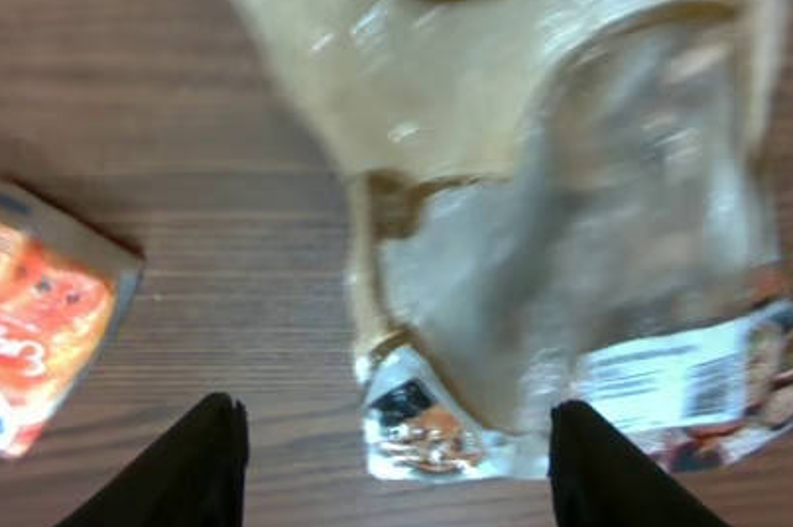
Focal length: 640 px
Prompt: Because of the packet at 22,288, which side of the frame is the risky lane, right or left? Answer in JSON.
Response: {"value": "left"}

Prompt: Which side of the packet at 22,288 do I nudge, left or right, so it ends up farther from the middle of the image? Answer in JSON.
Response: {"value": "right"}

